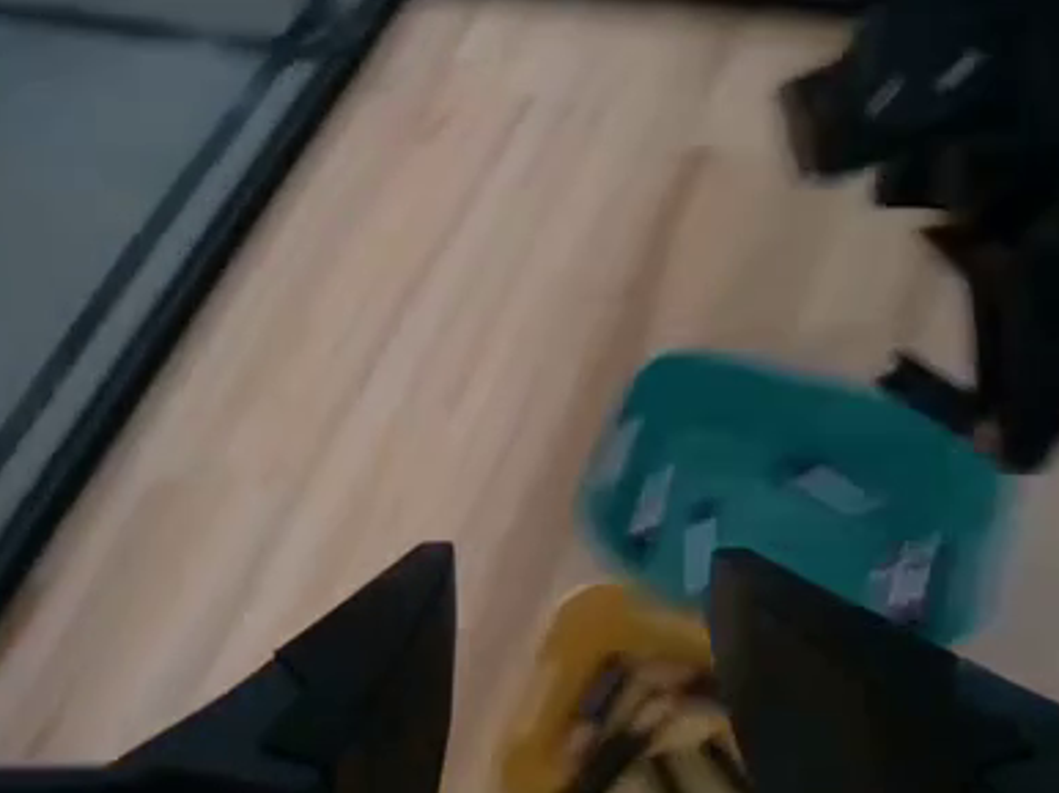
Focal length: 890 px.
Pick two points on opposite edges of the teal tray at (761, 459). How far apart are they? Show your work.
True size ≈ 15.9 cm
Edges: (593, 457), (996, 540)
Size in pixels = √((996 - 593)² + (540 - 457)²) = 411 px
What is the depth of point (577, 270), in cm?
49.6
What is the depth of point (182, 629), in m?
0.445
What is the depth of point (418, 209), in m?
0.545
